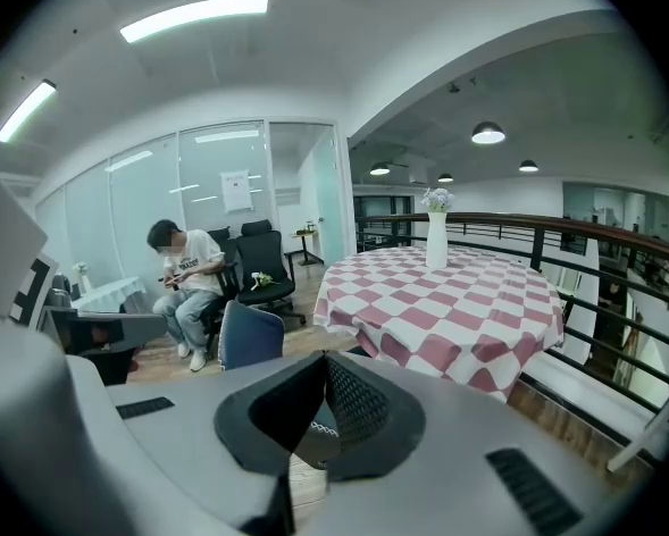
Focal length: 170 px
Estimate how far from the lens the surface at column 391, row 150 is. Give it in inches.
The depth is 188.9 inches.
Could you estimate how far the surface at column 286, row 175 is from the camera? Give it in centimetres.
The camera is 430.3 centimetres from the surface at column 286, row 175.
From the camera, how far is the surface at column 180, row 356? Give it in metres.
Its depth is about 1.154 metres.
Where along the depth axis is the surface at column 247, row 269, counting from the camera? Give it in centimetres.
Roughly 168.2 centimetres.
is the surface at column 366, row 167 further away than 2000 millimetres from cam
yes
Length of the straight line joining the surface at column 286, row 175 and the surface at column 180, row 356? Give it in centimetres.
Somewhere around 462.5 centimetres.
